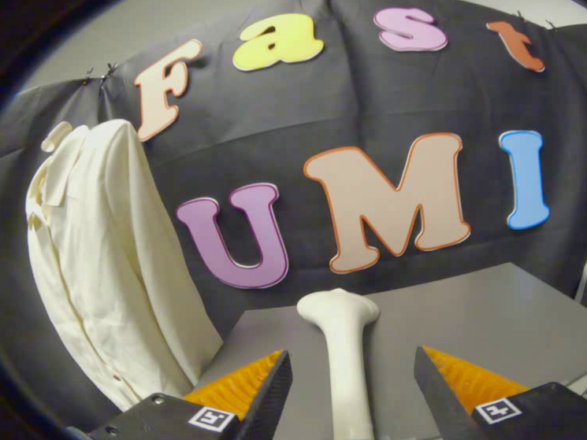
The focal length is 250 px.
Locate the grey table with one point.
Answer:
(516,323)

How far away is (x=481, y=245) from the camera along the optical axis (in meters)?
0.474

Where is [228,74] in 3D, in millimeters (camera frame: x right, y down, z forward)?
(-203, -437, 545)

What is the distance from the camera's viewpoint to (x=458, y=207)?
0.468 m

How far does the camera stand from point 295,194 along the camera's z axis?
0.549 metres

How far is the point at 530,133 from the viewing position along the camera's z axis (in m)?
0.388

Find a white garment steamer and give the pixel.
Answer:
(345, 362)

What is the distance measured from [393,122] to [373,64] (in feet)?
0.599

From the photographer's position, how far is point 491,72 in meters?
0.386

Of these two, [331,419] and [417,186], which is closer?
[331,419]

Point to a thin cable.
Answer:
(585, 271)

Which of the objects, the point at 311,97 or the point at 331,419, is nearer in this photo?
the point at 331,419

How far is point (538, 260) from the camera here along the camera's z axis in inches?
17.09

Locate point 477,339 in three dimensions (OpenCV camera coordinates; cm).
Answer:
(23.2, 18.0, 23.0)

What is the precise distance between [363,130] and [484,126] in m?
0.290

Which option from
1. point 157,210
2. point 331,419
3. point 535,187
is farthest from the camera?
point 535,187

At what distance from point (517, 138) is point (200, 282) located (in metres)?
0.937

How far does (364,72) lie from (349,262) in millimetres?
508

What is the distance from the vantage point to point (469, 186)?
1.508ft

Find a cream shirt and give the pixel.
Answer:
(105, 268)

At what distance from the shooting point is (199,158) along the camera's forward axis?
0.589m
